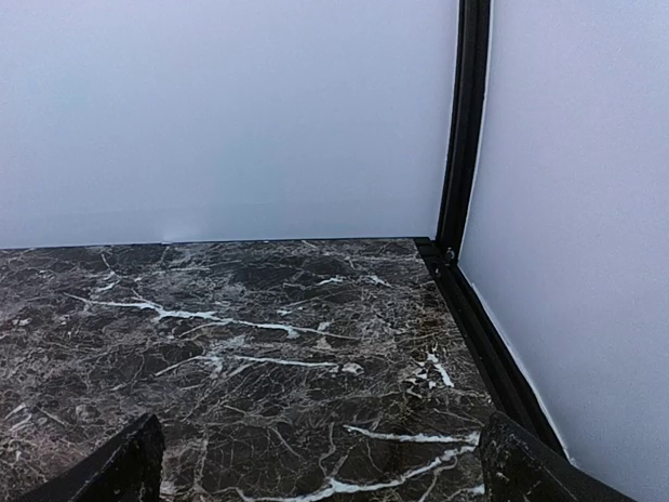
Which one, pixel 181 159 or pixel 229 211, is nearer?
pixel 181 159

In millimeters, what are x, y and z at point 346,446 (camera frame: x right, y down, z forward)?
(9, 129, 222)

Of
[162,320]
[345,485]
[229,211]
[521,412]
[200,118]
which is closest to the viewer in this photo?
[345,485]

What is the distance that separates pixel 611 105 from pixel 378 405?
279 mm

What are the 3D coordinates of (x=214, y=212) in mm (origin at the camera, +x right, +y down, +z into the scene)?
(-160, -51, 477)

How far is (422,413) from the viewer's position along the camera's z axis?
0.24 meters

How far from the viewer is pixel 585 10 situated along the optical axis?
0.20 meters

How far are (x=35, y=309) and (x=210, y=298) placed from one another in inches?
8.39

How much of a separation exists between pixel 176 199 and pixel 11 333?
0.27 meters

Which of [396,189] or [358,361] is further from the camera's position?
[396,189]

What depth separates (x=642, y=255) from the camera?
187 mm

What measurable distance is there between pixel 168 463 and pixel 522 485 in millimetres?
216

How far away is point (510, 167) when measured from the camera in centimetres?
36.5

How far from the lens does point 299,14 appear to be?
14.50 inches

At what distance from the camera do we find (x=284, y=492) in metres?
0.19

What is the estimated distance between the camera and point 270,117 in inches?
16.75

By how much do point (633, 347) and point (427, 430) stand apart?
0.16 metres

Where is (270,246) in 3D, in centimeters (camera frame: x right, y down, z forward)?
(-7.9, -0.6, 45.6)

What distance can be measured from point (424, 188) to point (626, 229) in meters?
0.31

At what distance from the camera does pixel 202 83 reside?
396mm

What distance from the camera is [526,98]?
318 mm

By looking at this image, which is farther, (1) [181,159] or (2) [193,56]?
(1) [181,159]

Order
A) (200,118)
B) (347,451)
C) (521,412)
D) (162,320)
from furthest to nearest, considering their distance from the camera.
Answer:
(200,118) → (162,320) → (521,412) → (347,451)
